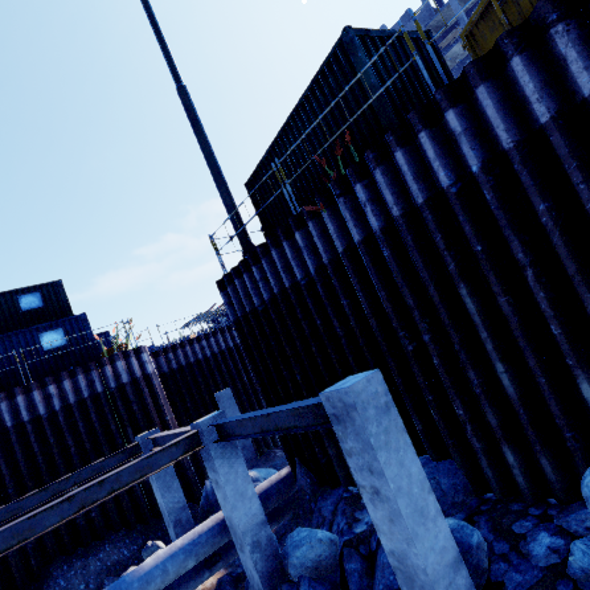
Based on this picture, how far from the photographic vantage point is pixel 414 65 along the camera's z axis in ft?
27.8

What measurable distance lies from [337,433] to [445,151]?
4251 mm

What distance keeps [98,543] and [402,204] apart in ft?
52.7

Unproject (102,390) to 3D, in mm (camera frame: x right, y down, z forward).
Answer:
(-7552, 3729, 17217)

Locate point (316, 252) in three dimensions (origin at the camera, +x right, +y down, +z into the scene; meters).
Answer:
(0.48, -0.92, 8.78)

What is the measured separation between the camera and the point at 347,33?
7813 millimetres

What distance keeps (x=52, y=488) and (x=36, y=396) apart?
5.32 meters

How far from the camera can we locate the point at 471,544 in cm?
565

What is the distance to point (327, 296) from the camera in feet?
28.6

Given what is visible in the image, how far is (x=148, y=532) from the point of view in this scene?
53.5 feet

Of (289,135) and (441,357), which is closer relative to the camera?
(441,357)

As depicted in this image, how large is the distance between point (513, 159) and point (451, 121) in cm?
104

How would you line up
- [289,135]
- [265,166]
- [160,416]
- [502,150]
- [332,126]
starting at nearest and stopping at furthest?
[502,150] < [332,126] < [289,135] < [265,166] < [160,416]

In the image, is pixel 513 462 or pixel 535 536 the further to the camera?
pixel 513 462

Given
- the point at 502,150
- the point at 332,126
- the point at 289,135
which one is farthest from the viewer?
the point at 289,135

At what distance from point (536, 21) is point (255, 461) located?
1923 cm

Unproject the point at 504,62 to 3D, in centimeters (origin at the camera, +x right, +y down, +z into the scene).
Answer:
(264, -293, 510)

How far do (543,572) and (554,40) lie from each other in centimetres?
630

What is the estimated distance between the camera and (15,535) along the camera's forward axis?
7265 millimetres

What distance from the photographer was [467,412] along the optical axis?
270 inches

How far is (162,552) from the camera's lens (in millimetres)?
10027

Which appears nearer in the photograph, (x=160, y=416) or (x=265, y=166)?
(x=265, y=166)

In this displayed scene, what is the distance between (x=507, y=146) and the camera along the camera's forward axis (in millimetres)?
5276
